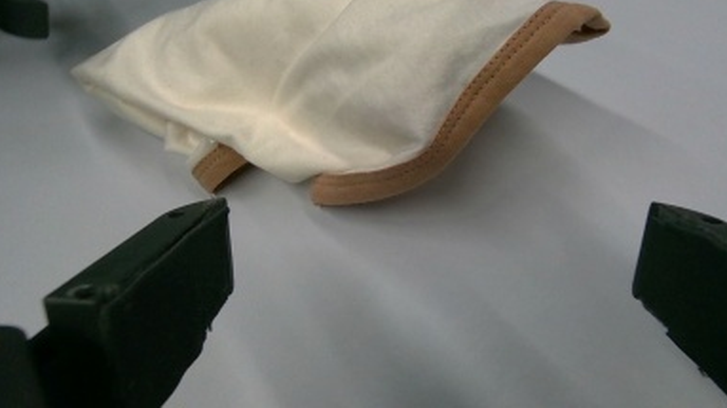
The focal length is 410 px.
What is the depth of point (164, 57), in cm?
17.7
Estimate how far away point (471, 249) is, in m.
0.149
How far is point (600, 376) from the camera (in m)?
0.120
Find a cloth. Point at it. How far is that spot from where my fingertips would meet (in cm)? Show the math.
Where the fingertips would meet: at (423, 204), depth ≈ 11.2 cm
Cloth: at (340, 86), depth ≈ 14.3 cm
Ahead = object depth − fingertip depth = 14.3 − 11.2 = 3.1 cm
Right of the fingertips ≈ -2.6 cm
Down from the fingertips ≈ -3.9 cm
Straight-line distance = √(ahead² + right² + down²) = √(3.1² + (-2.6)² + (-3.9)²) = 5.6 cm
